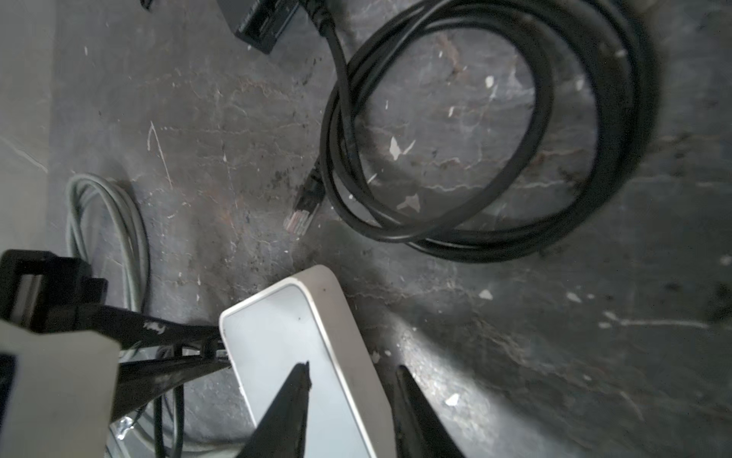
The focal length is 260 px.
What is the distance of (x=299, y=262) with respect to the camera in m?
0.149

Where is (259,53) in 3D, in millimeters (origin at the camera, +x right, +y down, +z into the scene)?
(-58, -104, 161)

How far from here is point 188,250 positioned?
210 millimetres

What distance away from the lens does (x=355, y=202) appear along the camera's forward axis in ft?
0.424

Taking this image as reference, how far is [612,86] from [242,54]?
7.41 inches

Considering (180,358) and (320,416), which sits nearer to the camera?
(320,416)

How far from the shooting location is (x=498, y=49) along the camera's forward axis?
9.6 cm

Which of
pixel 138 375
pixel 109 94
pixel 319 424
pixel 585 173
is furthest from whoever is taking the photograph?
pixel 109 94

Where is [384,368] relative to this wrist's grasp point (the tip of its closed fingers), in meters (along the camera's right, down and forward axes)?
(0.017, 0.013, 0.029)

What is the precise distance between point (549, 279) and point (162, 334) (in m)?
0.185

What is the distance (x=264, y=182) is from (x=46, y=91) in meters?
0.564

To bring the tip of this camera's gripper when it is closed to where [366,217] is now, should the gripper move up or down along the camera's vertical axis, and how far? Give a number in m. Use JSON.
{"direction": "up", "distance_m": 0.056}

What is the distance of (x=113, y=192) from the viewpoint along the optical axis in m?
0.250

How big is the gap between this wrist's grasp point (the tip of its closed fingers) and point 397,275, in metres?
0.045

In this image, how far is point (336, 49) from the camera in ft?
0.381

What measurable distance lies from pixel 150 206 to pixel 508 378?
299 mm

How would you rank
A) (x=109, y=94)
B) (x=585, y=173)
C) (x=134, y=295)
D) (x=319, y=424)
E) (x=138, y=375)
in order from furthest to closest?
(x=109, y=94) → (x=134, y=295) → (x=138, y=375) → (x=319, y=424) → (x=585, y=173)

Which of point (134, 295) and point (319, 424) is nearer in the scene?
point (319, 424)

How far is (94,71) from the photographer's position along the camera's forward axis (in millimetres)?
304

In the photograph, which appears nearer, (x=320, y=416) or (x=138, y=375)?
(x=320, y=416)

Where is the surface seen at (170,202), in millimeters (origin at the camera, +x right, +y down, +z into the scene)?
(-157, -22, 223)

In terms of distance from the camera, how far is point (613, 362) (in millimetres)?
83

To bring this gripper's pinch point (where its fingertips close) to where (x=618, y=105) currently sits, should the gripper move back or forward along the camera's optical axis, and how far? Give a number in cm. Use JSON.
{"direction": "back", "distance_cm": 2.0}

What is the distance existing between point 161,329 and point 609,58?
0.720 feet

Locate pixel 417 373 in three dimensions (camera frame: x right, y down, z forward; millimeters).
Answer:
(30, 61, 116)

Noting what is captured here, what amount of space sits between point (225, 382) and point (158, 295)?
0.364 ft

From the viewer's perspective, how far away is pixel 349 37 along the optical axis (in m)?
0.128
